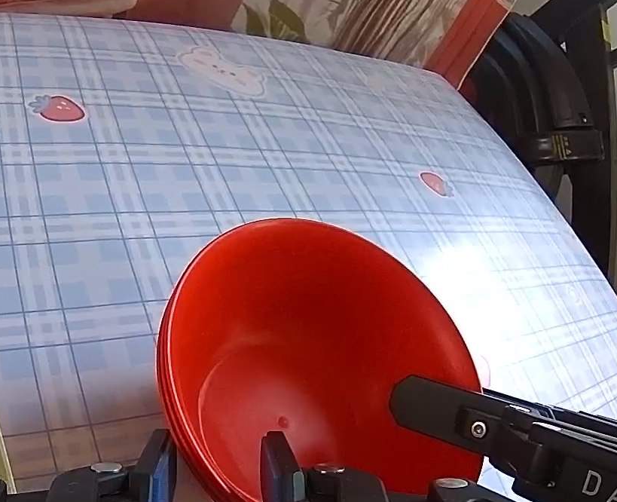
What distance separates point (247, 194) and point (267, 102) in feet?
0.322

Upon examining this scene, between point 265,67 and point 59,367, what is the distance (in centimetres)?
28.8

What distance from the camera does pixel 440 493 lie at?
0.089 meters

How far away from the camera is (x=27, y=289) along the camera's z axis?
0.197m

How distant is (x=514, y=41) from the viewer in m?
0.784

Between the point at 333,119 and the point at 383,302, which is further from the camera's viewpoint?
the point at 333,119

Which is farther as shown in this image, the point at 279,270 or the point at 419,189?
the point at 419,189

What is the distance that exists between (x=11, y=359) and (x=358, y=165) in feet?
0.826

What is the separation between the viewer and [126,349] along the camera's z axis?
203 millimetres

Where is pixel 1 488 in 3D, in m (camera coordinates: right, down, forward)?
(-0.051, 0.040, 0.078)

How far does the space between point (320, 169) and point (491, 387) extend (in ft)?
0.528

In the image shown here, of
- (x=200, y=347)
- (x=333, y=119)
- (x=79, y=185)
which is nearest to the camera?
(x=200, y=347)

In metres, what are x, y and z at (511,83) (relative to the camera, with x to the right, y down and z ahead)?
(0.315, -0.257, 0.798)

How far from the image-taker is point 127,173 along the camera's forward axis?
262 mm

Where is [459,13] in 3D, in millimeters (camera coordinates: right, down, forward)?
(197, -298, 647)

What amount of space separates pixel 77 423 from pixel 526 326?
28.5 centimetres

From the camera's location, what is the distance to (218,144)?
0.311m

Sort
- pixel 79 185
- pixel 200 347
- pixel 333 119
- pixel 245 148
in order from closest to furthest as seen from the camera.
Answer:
pixel 200 347 → pixel 79 185 → pixel 245 148 → pixel 333 119

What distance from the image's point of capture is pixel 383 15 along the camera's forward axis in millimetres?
613

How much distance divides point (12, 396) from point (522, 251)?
36.3cm

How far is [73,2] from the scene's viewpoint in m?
0.439

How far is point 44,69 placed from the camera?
28.6 cm
